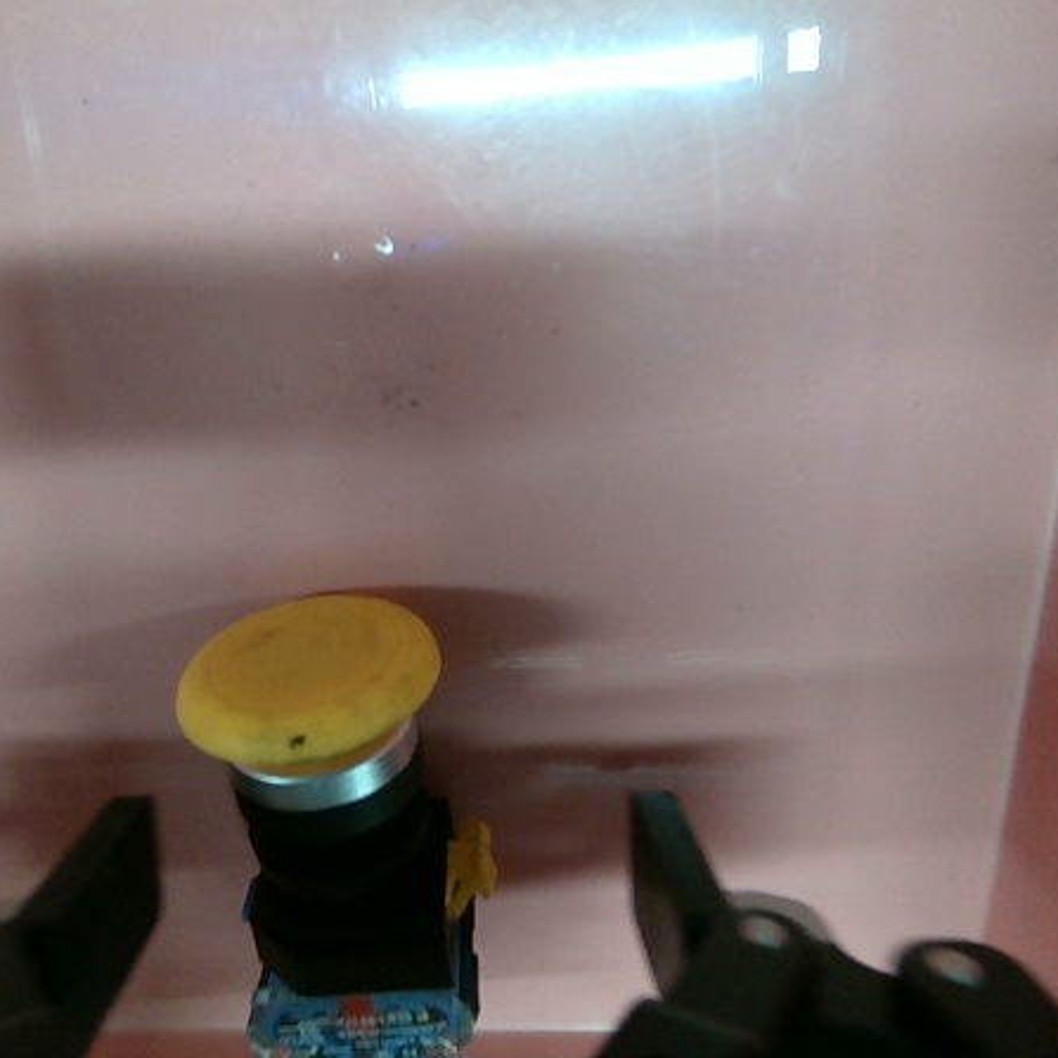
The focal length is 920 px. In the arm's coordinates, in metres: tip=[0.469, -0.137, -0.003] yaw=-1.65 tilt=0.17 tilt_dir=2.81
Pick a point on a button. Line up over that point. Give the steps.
Button: at (339, 834)
Where the gripper would land: (395, 827)
Error right in the image ≈ -0.004 m
Error up in the image ≈ 0.018 m
Image right, in the arm's axes = (cos(yaw), sin(yaw)) = (cos(-1.65), sin(-1.65)) = (-0.079, -0.997)
Image up, in the arm's axes = (-sin(yaw), cos(yaw)) = (0.997, -0.079)
Move = error right × image right + error up × image up = -0.004 × (-0.079, -0.997) + 0.018 × (0.997, -0.079) = (0.018, 0.003) m
Goal = tip + move = (0.469, -0.137) + (0.018, 0.003) = (0.487, -0.134) m
Length of the move = √(0.018² + 0.003²) = 0.018 m
Lined up before the move (within 0.02 m)? 0.018 < 0.02, so yes
